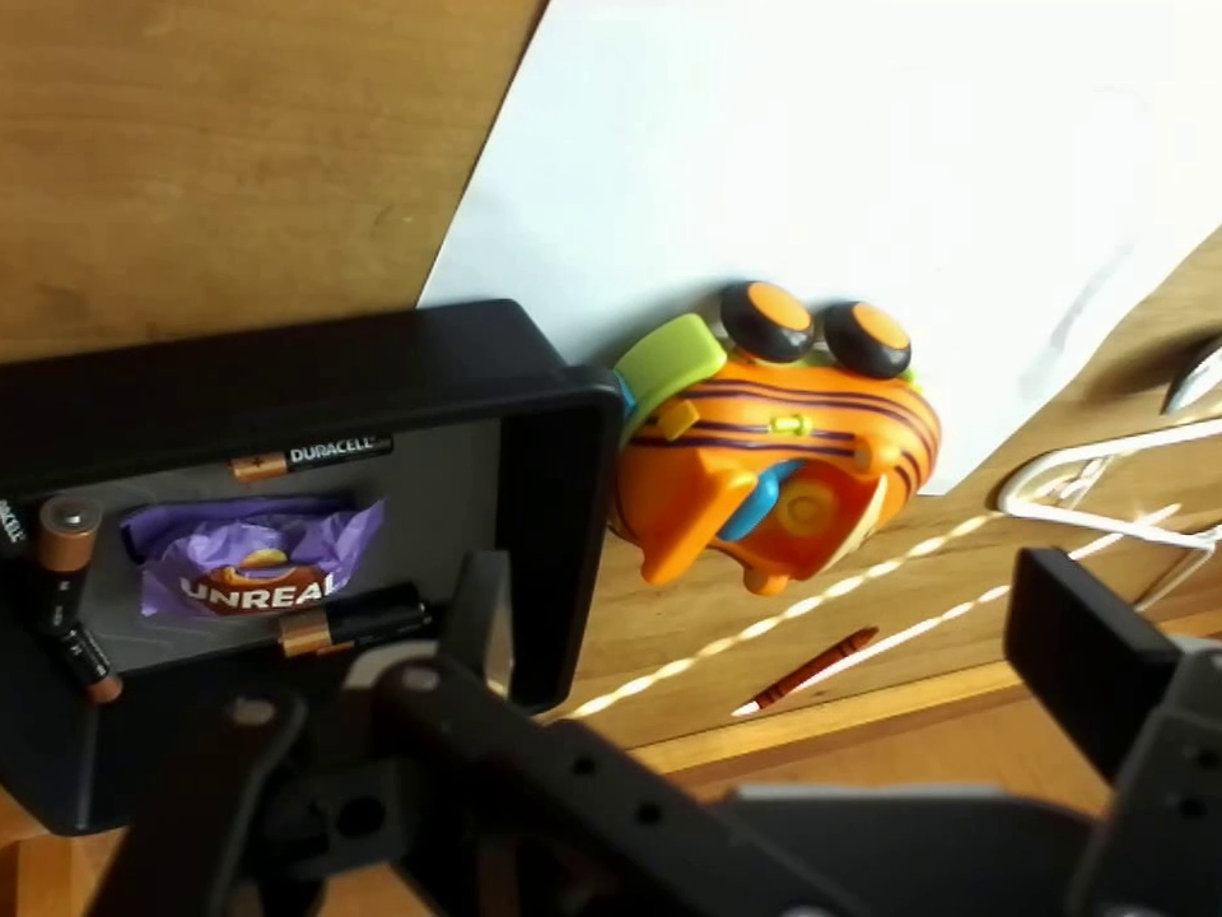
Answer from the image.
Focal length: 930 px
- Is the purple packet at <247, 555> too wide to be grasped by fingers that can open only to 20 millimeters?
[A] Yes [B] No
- A
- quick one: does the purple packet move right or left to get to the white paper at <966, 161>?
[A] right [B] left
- A
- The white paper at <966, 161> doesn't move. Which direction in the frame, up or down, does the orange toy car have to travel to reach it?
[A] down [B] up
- B
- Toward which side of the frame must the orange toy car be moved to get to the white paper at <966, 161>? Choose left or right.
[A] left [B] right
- B
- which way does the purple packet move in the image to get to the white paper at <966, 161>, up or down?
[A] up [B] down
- A
